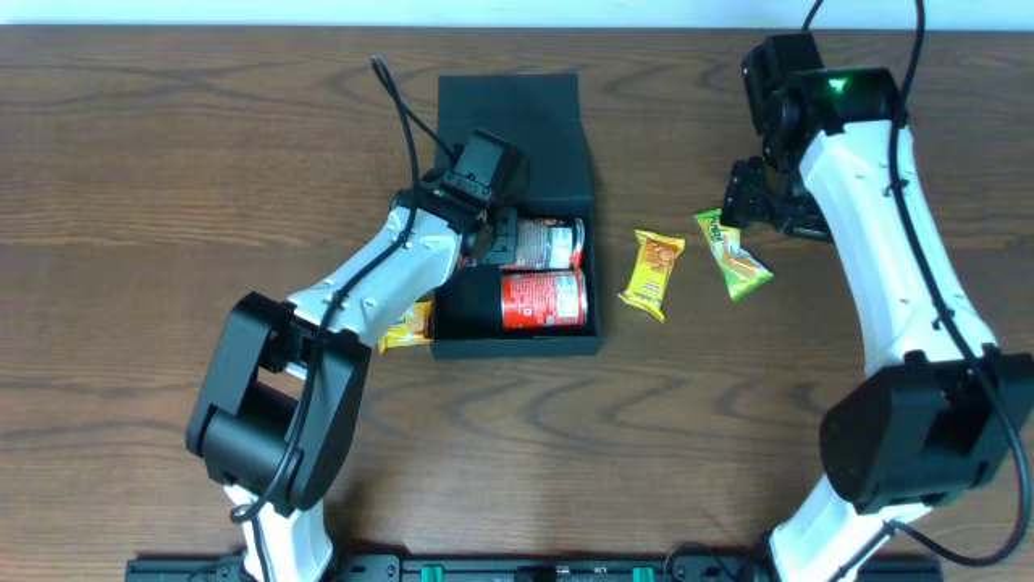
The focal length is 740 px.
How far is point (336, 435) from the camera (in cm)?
48.7
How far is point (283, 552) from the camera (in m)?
0.587
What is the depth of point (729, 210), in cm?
74.4
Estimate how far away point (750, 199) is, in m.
0.713
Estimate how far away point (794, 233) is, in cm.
70.5
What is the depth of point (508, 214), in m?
0.818
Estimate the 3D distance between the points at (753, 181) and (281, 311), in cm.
46.5
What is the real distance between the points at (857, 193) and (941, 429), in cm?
16.4
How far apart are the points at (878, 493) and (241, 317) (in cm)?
42.7
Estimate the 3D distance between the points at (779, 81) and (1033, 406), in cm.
30.4
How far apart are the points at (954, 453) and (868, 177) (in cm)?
18.8
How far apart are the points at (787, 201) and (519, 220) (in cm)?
28.7
